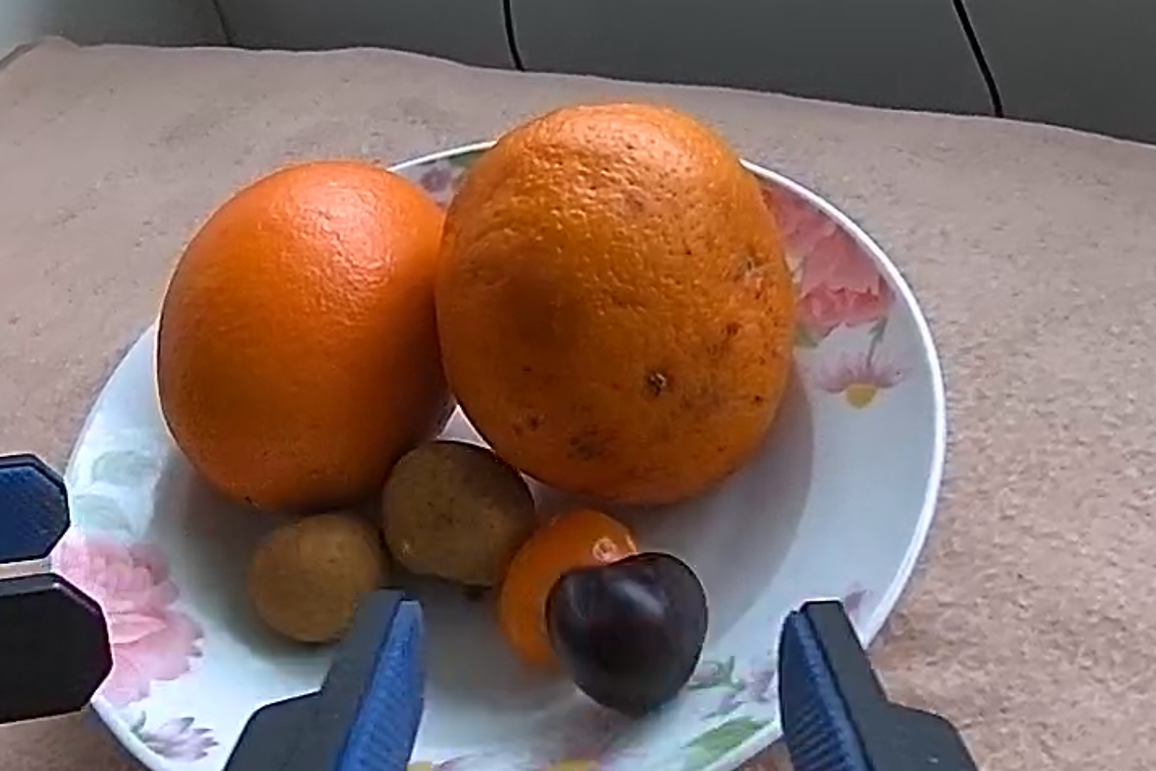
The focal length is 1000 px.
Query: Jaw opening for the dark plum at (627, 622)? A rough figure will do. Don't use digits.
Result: One inch
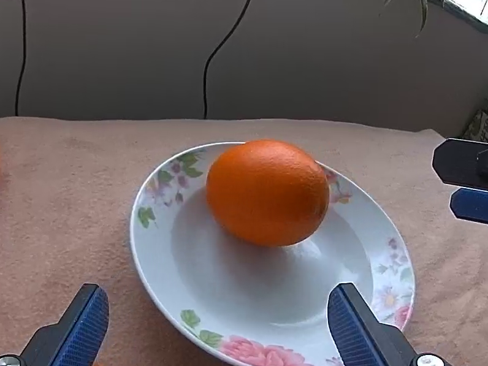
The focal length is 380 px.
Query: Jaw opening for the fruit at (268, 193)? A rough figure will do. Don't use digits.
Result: Three inches
